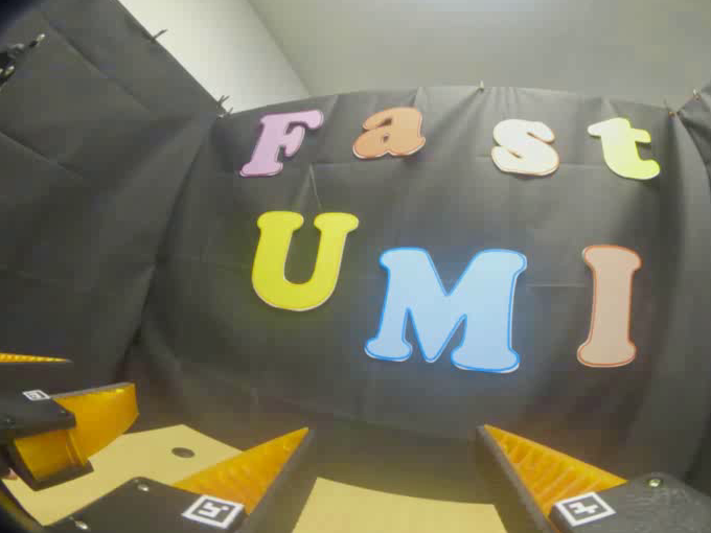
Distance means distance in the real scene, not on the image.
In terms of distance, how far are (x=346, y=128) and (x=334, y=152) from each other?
13.1cm

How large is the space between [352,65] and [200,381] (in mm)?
2300

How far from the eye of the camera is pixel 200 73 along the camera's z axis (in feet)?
4.335

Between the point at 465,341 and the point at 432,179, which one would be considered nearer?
the point at 465,341

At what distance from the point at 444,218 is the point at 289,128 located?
74.4 centimetres

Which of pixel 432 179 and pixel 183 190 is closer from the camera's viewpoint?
pixel 432 179

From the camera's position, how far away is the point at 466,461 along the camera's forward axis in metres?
0.560

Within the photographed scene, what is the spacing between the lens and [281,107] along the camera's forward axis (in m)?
1.245

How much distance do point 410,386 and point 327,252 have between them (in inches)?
17.10

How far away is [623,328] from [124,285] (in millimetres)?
1357

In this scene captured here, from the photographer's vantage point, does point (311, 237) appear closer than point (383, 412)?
No

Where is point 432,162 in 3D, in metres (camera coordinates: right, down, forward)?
(0.212, -0.340, 0.901)

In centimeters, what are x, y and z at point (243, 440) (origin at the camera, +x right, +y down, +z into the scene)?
(-31.0, 50.2, 73.2)

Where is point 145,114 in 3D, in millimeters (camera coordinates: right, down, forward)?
(-786, -626, 925)

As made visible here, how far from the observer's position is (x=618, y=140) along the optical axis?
702mm

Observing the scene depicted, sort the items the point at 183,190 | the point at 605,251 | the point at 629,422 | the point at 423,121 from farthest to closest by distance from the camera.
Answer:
1. the point at 183,190
2. the point at 423,121
3. the point at 605,251
4. the point at 629,422

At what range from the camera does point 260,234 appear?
962mm

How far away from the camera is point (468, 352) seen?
652 millimetres

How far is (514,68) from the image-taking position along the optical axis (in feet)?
5.444

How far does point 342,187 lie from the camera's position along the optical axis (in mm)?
968

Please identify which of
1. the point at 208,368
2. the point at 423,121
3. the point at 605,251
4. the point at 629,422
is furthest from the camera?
the point at 423,121

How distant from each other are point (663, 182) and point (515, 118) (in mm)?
511

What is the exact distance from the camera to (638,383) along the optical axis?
487 mm
